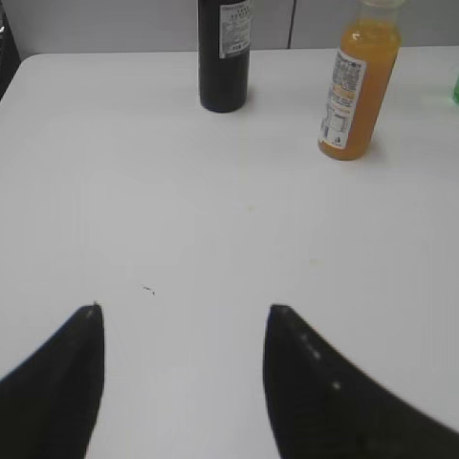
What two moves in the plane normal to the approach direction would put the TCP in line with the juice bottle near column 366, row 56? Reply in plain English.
For the TCP to aim directly at the juice bottle near column 366, row 56, the required in-plane correction is 16.4 cm to the right and 5.7 cm up.

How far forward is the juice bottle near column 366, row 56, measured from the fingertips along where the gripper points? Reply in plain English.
The forward distance from the fingertips along the gripper's pointing direction to the juice bottle near column 366, row 56 is 33.7 cm.

